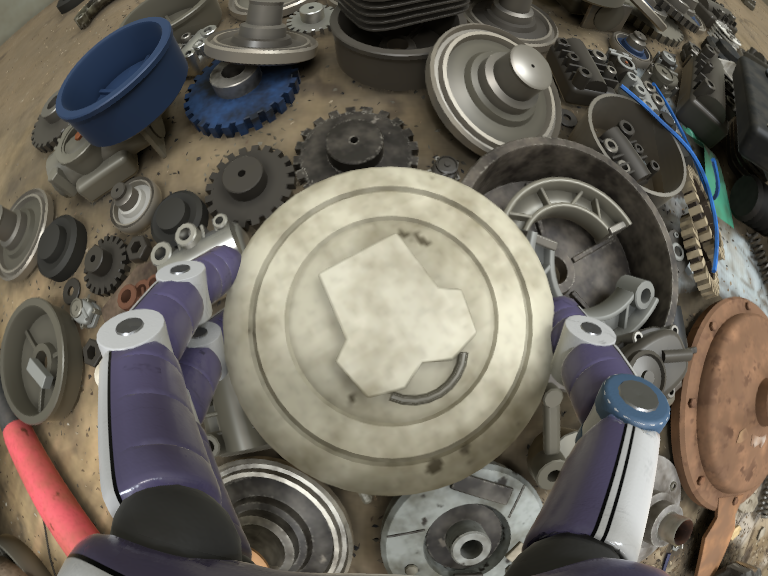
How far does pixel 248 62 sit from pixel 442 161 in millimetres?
167

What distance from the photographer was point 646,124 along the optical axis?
0.236 m

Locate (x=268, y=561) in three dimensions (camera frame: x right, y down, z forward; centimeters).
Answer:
(-5.8, 13.7, 14.0)

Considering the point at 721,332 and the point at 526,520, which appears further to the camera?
the point at 721,332

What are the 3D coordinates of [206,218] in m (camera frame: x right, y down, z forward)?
(-0.129, -0.051, 0.240)

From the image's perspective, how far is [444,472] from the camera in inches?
4.01

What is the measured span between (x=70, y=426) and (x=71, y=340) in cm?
7.3

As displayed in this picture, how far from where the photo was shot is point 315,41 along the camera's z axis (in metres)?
0.269

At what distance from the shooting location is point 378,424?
104mm

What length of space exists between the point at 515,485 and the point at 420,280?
148 millimetres

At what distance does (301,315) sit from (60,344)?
0.749 ft

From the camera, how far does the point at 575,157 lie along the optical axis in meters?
0.210

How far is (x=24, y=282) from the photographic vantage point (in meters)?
0.231

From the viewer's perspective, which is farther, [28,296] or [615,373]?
[28,296]

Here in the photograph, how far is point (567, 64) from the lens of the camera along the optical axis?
0.258 meters

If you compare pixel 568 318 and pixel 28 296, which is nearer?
pixel 568 318

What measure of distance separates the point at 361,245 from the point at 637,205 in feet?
0.670

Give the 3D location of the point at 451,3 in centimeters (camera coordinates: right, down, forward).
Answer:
(5.7, -24.0, 23.8)

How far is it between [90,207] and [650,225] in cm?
45.1

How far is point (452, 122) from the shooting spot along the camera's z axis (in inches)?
8.83

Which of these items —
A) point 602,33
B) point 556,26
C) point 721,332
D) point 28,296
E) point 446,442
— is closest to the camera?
point 446,442

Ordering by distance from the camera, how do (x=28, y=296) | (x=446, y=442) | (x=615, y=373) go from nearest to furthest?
(x=615, y=373), (x=446, y=442), (x=28, y=296)

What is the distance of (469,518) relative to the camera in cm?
18.1
